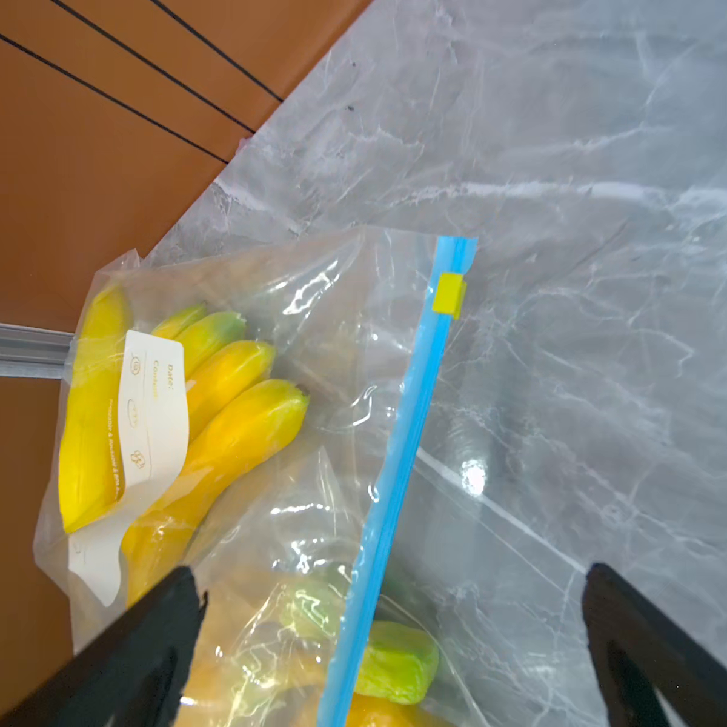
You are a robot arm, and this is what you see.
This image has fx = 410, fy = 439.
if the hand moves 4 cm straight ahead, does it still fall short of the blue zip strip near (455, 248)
yes
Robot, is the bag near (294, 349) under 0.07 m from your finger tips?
no
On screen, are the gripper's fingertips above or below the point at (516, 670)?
above
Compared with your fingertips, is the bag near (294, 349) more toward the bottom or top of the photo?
top
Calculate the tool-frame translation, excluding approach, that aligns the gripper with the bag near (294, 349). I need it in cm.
left 6.2 cm; down 2.3 cm
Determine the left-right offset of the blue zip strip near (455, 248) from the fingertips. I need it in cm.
right 2.3 cm
